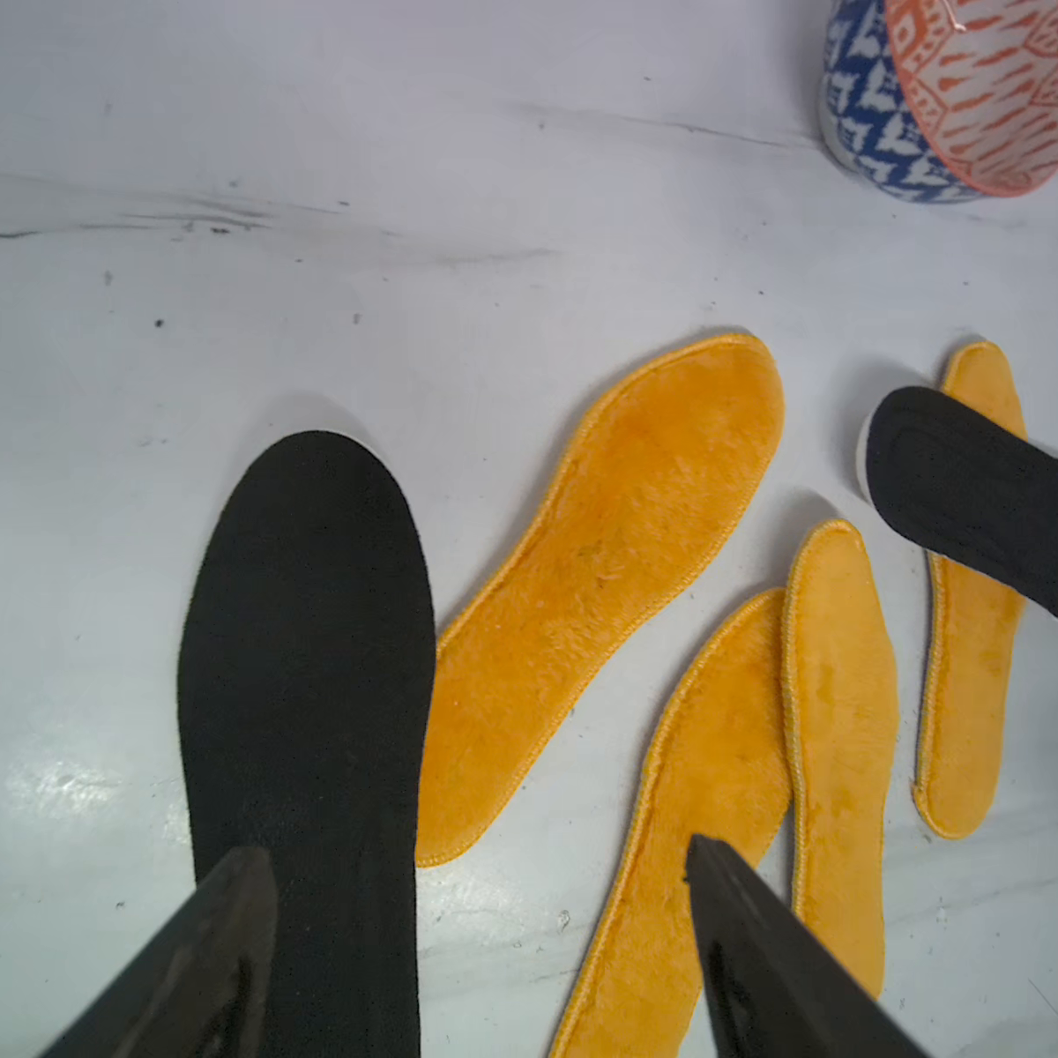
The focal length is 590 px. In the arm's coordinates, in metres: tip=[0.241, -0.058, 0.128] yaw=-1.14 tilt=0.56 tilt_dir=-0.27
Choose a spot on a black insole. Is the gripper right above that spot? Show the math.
Black insole: pixel (309, 633)
Spot straight below the gripper: (340, 681)
Offset right in the picture ≈ -0.009 m
Offset up in the picture ≈ 0.015 m
Picture right, in the arm's axes = (cos(yaw), sin(yaw)) = (cos(-1.14), sin(-1.14)) = (0.418, -0.909)
Picture up, in the arm's axes = (-sin(yaw), cos(yaw)) = (0.909, 0.418)
Move = offset right × picture right + offset up × picture up = -0.009 × (0.418, -0.909) + 0.015 × (0.909, 0.418) = (0.010, 0.014) m
Target = tip + move = (0.241, -0.058) + (0.010, 0.014) = (0.251, -0.044) m
Distance to move = √(0.010² + 0.014²) = 0.017 m
Lined up (within 0.02 m)? 0.017 < 0.02, so yes
